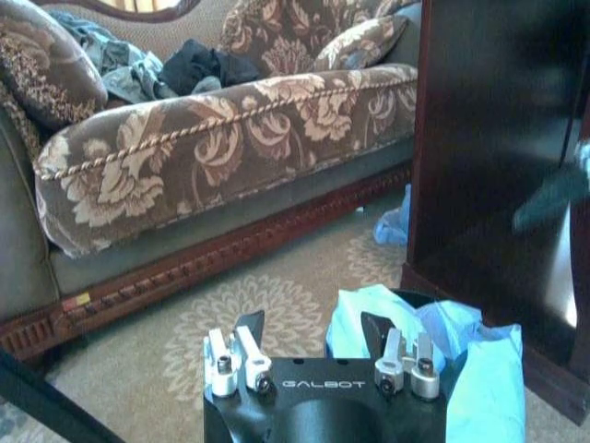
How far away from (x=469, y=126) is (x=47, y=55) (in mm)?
1087

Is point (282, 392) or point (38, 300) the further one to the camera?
point (38, 300)

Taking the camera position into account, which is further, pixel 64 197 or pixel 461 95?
pixel 461 95

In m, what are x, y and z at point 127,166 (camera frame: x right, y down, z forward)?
(-0.394, -0.101, 0.685)

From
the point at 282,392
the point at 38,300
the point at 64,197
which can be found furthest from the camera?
the point at 38,300

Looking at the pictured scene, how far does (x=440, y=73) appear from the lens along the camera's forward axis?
74.7cm

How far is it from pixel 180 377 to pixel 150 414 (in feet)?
0.289

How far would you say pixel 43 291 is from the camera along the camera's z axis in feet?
2.316

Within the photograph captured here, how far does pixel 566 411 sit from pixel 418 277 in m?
0.360

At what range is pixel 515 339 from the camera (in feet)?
1.130

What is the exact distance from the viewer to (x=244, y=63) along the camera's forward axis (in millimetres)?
1274

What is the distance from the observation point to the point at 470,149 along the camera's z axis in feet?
2.921

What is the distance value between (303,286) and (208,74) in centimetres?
73.9

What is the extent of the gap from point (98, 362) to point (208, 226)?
15.54 inches

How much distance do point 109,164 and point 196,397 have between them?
442 millimetres

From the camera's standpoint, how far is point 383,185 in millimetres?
1238

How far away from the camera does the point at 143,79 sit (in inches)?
42.41

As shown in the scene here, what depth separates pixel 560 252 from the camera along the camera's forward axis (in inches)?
31.53

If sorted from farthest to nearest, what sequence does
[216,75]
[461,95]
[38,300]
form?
[216,75] → [461,95] → [38,300]

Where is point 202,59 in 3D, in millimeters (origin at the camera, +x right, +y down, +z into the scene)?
(-383, -491, 1180)

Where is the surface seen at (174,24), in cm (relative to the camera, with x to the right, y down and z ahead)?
(-61.4, -74.1, 146.7)

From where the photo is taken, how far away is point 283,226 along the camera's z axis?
1007 mm

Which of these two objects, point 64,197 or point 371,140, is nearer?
point 64,197
